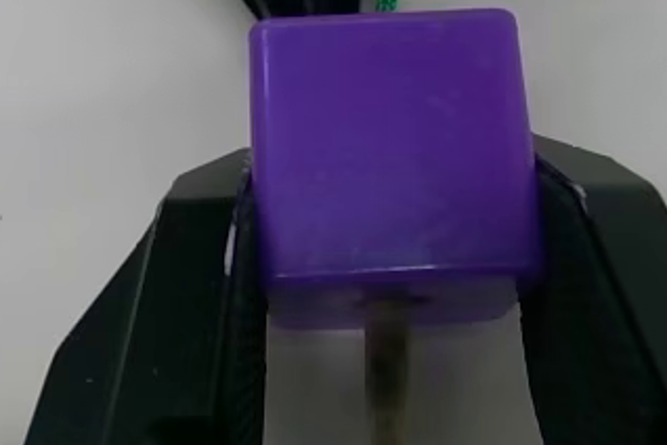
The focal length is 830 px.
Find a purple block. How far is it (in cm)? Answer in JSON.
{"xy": [395, 185], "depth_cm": 7.9}
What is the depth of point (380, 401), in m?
0.094
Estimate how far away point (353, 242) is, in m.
0.077
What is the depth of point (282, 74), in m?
0.085
